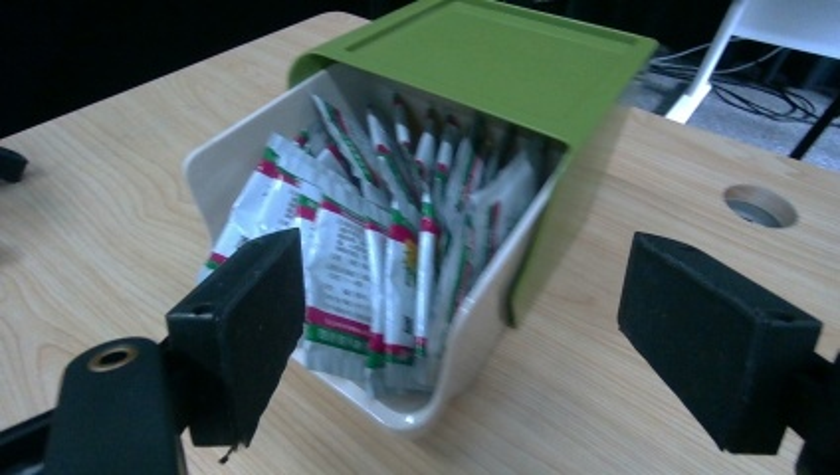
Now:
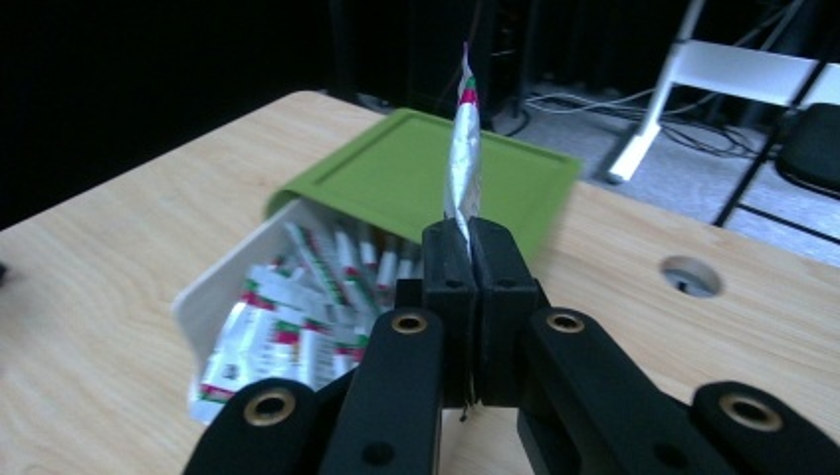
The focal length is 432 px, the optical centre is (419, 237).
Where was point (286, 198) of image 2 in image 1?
[313, 68]
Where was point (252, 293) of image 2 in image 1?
[272, 164]
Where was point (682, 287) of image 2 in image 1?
[747, 219]
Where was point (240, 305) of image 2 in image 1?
[258, 177]
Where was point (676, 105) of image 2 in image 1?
[732, 64]
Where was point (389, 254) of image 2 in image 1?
[427, 135]
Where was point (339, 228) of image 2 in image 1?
[370, 111]
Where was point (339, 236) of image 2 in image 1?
[370, 118]
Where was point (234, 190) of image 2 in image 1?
[260, 102]
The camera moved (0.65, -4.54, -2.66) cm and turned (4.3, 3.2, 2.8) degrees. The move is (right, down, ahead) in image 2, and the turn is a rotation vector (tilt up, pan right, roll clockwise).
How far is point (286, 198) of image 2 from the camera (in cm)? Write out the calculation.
Match in image 1: (313, 68)
Lens distortion: small
Corrected for the turn = (313, 68) rotated by (-4.3, -3.2, -2.8) degrees = (283, 108)
Parallax in y = 108 - 198 = -90 px
Pixels from centre = 108 - 237 = -129 px
Depth = (focal length * move down - pixels from centre * move ahead) / parallax = (432 * (-4.54) - (-129) * (-2.66)) / (-90) = (-1961.28 - 343.14) / (-90) = -2304.42 / (-90) = 25.6 cm
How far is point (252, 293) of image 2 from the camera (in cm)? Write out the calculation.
Match in image 1: (272, 164)
Lens distortion: small
Corrected for the turn = (272, 164) rotated by (-4.3, -3.2, -2.8) degrees = (243, 204)
Parallax in y = 204 - 293 = -89 px
Pixels from centre = 204 - 237 = -33 px
Depth = (focal length * move down - pixels from centre * move ahead) / parallax = (432 * (-4.54) - (-33) * (-2.66)) / (-89) = (-1961.28 - 87.78) / (-89) = -2049.06 / (-89) = 23.0 cm
